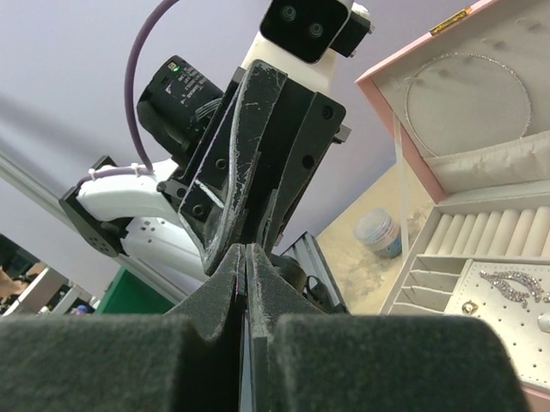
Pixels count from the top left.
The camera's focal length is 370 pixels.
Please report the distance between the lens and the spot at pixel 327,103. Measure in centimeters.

21.4 cm

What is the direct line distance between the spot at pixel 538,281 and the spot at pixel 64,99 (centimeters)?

75.5 cm

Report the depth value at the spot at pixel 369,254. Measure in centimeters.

60.9 cm

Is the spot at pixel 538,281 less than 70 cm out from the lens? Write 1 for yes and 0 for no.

1

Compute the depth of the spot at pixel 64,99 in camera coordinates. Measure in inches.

26.6 in

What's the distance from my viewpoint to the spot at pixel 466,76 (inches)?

13.2 in

